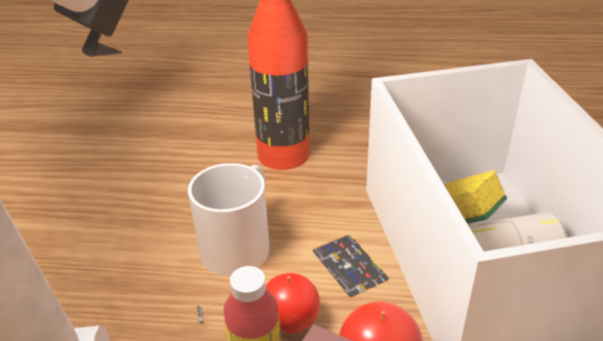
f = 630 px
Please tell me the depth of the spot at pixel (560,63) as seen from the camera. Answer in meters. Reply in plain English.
The spot at pixel (560,63) has a depth from the camera of 1.099 meters.
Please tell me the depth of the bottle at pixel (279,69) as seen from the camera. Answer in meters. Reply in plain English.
The bottle at pixel (279,69) has a depth from the camera of 0.784 meters.
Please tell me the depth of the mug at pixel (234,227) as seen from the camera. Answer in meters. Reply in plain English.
The mug at pixel (234,227) has a depth from the camera of 0.681 meters.
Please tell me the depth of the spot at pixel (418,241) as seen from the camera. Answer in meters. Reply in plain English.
The spot at pixel (418,241) has a depth from the camera of 0.650 meters.
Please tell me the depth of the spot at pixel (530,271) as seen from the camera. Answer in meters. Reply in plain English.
The spot at pixel (530,271) has a depth from the camera of 0.525 meters.
